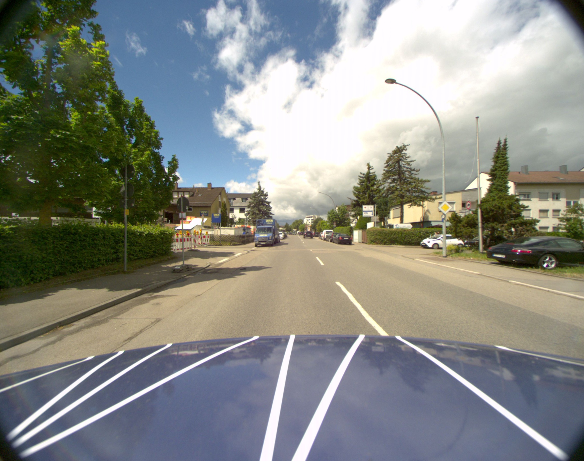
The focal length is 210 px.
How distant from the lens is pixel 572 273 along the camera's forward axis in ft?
23.9

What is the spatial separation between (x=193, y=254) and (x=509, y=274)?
16645mm

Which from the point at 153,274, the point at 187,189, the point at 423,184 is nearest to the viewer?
the point at 153,274

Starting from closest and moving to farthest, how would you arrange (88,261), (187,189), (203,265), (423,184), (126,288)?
(126,288) → (88,261) → (203,265) → (423,184) → (187,189)

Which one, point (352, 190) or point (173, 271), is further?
point (352, 190)

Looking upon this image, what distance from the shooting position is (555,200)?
3181cm

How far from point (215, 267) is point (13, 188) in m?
6.53

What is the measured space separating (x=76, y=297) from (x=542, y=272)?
49.2 feet

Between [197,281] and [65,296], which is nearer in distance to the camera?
[65,296]

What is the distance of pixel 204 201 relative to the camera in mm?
38418

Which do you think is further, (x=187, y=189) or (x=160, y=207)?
(x=187, y=189)

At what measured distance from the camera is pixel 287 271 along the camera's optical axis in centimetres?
850

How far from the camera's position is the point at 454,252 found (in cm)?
1269

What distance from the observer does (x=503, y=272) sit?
8.26 m

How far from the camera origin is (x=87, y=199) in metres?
6.09

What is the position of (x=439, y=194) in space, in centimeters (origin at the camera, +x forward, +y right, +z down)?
(2762, 1967, -516)

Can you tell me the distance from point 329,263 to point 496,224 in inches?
372

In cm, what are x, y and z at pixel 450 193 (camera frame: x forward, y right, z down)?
(2757, 2120, -530)

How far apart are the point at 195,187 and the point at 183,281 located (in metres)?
42.6

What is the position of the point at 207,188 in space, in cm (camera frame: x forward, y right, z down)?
(4421, -1847, -958)

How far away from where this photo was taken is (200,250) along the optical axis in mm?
16956

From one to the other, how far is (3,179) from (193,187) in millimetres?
43936

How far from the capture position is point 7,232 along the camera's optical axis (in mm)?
4966
